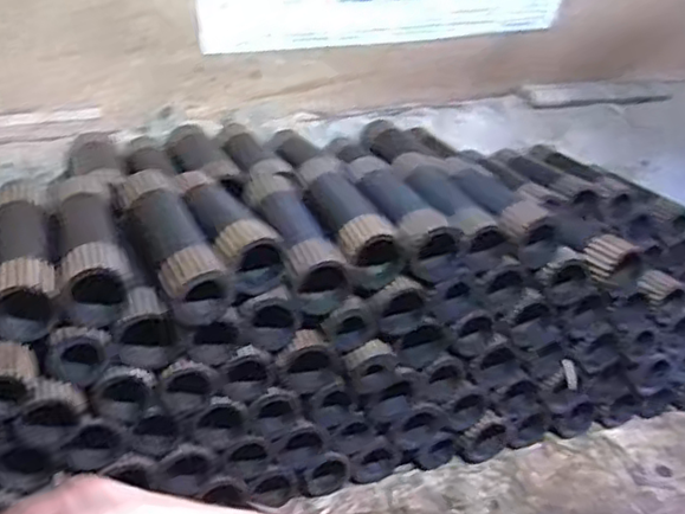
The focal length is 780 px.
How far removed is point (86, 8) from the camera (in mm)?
871

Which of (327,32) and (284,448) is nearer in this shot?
(284,448)

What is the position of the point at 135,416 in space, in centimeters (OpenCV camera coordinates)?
(-18.1, 13.8, 66.5)

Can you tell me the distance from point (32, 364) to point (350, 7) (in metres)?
0.58

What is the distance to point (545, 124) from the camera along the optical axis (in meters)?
1.17

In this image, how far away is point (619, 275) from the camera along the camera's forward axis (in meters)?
0.81

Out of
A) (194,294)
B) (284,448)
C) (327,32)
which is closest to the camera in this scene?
(194,294)

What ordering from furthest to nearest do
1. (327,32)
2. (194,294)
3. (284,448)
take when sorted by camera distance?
1. (327,32)
2. (284,448)
3. (194,294)

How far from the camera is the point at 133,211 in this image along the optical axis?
0.72 meters

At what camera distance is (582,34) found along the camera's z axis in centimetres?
110.0

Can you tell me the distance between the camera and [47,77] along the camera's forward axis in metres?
0.90

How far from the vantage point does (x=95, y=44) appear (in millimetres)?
900

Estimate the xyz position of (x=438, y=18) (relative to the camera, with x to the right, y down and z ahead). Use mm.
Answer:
(118, -301, 999)

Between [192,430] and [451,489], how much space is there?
28.9 centimetres

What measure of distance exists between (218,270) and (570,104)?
732mm

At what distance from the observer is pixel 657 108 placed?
118.3 centimetres

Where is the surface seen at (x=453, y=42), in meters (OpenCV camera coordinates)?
(0.143, -0.282, 1.040)

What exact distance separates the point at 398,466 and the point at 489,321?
191 mm

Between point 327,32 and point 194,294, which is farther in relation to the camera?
point 327,32

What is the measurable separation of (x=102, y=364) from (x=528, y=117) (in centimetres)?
75.4

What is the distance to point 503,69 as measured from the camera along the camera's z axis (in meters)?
1.11

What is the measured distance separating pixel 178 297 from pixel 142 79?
424 millimetres
